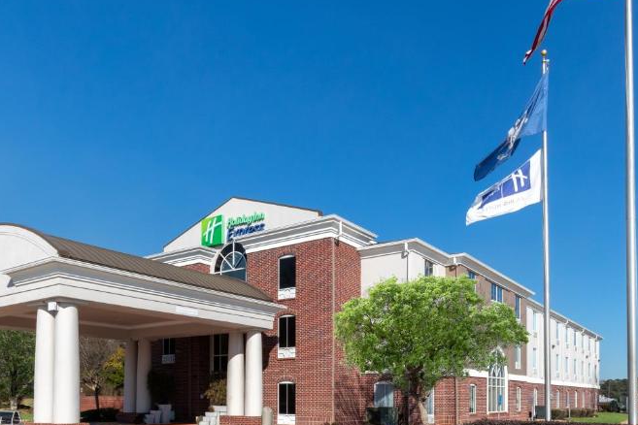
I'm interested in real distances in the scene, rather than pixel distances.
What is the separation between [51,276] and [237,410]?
10457mm

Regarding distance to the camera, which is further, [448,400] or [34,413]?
[448,400]

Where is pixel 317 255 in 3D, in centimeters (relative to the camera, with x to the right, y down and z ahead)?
(-9, 183, 3086)

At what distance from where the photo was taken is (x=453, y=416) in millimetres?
34958

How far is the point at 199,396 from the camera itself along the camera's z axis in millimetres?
34024

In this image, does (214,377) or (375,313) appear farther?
(214,377)

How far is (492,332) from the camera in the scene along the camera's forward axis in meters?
25.6

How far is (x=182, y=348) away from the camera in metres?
34.8

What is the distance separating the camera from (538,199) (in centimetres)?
2044

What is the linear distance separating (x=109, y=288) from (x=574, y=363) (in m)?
52.0

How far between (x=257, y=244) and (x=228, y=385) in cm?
690

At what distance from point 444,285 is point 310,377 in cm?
781

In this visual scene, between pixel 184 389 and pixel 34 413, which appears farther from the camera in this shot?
pixel 184 389

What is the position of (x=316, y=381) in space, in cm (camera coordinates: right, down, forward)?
(-13, 693, 2998)

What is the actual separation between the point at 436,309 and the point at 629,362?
1056 cm

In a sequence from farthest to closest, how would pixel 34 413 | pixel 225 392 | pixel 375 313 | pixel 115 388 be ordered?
pixel 115 388, pixel 225 392, pixel 375 313, pixel 34 413

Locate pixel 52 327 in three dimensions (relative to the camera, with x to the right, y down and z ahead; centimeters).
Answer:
(-796, 345, 2162)

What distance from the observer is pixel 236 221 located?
35021mm

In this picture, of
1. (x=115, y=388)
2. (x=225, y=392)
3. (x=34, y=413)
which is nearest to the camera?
(x=34, y=413)

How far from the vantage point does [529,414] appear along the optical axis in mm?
46352

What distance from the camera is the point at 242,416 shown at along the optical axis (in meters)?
28.6

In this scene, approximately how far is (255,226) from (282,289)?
378 cm

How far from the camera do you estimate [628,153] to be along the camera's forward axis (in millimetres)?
15983
